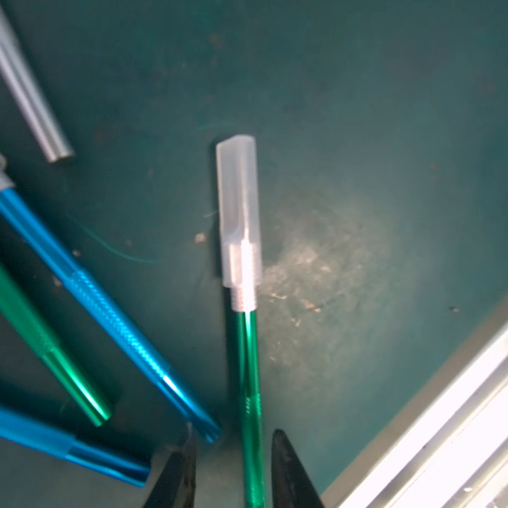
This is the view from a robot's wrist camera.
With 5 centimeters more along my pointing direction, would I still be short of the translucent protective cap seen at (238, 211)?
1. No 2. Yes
1
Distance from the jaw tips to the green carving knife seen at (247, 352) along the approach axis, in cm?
0.8 centimeters
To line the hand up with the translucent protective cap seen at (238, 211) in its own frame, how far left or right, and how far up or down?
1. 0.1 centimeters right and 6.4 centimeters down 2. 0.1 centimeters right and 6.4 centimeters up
2
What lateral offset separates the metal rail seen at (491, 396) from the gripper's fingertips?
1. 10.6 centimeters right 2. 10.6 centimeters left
1
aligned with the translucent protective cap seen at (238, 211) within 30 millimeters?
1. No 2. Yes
1
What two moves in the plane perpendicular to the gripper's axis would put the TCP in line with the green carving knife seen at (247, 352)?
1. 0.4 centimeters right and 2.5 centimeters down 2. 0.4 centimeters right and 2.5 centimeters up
2
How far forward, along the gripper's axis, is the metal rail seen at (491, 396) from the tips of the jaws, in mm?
20 millimeters
